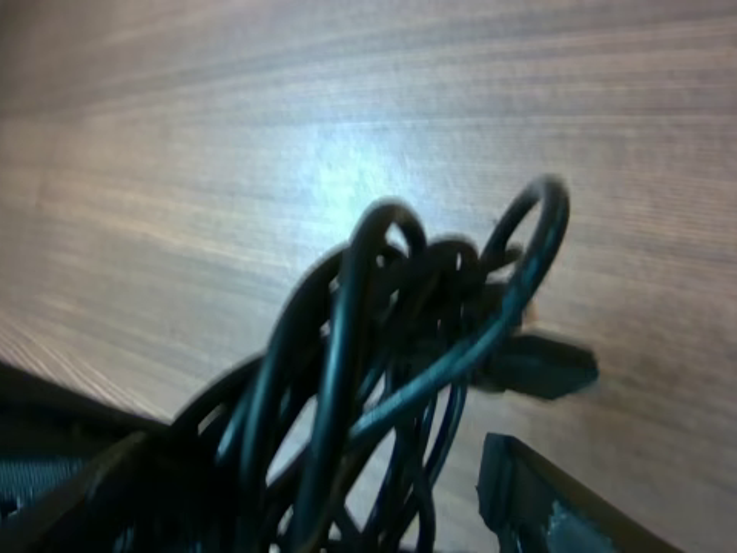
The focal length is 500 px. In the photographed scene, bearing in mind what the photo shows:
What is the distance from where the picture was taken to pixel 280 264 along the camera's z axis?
1.059 feet

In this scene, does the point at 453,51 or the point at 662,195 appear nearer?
the point at 662,195

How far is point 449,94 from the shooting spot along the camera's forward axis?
10.96 inches

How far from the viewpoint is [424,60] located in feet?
0.95

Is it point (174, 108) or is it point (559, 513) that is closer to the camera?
point (559, 513)

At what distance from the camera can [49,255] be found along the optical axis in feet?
1.57

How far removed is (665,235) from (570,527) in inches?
7.36

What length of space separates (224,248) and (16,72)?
1.573ft

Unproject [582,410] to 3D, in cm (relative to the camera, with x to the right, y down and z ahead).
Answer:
(9.3, 5.9, 22.5)

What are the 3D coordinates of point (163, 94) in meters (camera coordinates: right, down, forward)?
(-0.178, -0.158, 0.417)

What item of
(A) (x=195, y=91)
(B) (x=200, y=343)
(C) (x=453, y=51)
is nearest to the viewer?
(C) (x=453, y=51)

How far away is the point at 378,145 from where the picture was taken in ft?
0.97

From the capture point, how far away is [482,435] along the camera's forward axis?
244 millimetres

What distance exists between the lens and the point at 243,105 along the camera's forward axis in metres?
0.36

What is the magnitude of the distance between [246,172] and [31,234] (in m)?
0.32

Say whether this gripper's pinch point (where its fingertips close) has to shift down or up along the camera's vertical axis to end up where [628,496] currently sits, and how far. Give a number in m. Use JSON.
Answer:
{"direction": "down", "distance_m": 0.056}

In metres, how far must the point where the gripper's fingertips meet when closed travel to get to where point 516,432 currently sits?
0.17

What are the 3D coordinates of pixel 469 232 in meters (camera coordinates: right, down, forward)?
(0.051, -0.023, 0.262)

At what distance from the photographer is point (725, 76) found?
21.6 cm

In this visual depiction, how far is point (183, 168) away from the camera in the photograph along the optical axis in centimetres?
38.8

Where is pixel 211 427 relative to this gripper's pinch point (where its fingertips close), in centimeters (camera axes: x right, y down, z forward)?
(-2.6, -0.1, 1.3)

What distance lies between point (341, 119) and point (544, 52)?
0.395 feet

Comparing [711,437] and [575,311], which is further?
[575,311]

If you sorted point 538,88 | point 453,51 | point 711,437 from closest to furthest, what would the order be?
point 711,437 → point 538,88 → point 453,51

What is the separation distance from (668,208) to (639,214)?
11 millimetres

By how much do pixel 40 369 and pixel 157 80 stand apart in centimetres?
29.9

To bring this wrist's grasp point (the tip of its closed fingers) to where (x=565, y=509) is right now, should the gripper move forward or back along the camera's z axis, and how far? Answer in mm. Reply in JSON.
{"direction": "back", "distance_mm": 26}
